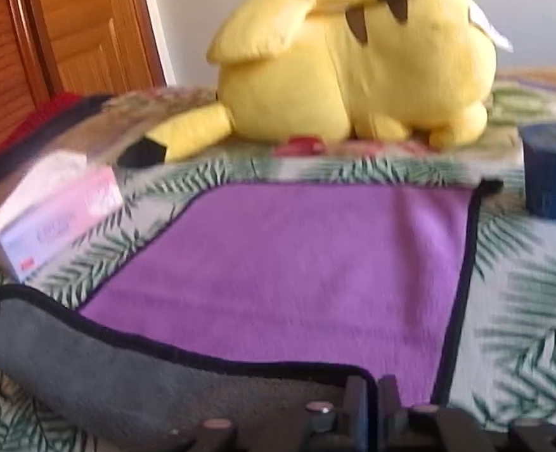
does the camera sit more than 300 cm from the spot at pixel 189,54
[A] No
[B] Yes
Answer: [A]
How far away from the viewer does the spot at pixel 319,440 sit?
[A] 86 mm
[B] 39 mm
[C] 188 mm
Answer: [A]
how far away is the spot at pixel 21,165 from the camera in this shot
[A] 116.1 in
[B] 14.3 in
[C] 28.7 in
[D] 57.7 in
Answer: [C]
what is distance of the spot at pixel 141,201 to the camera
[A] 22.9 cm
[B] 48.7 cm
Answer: [B]
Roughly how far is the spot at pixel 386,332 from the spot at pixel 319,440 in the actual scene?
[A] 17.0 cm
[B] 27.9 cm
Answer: [A]
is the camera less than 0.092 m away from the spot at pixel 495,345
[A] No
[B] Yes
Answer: [A]
